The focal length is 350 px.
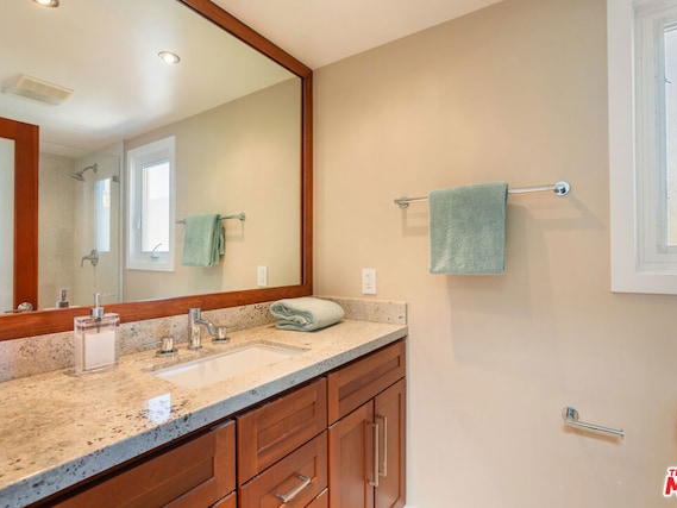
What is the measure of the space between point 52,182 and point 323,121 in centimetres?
123

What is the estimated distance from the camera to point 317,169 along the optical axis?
1.90 meters

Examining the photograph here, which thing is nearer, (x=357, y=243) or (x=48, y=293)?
(x=48, y=293)

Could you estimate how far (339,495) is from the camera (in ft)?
3.75

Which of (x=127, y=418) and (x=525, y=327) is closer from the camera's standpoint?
(x=127, y=418)

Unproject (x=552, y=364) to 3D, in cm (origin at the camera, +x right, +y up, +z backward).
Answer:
(77, -40, -128)

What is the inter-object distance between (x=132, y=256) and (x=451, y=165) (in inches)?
49.9

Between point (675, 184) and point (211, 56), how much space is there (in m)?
1.76

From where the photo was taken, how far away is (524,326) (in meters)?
1.33

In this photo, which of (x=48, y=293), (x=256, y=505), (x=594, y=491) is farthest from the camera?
(x=594, y=491)

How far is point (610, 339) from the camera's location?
46.7 inches

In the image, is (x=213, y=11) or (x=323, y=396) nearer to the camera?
(x=323, y=396)

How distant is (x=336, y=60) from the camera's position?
1826 mm

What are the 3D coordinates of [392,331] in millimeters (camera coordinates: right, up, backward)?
(225, -324, -1485)

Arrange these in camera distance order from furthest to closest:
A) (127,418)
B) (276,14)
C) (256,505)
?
(276,14) > (256,505) > (127,418)

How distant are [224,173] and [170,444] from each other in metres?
1.14

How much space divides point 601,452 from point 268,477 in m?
1.12

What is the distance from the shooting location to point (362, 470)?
1.27 m

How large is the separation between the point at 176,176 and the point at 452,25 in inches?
51.1

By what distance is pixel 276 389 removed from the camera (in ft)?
3.03

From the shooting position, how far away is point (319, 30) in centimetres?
158

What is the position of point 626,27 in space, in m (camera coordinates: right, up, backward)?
(0.95, 0.74, -1.16)

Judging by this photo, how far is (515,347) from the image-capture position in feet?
4.42
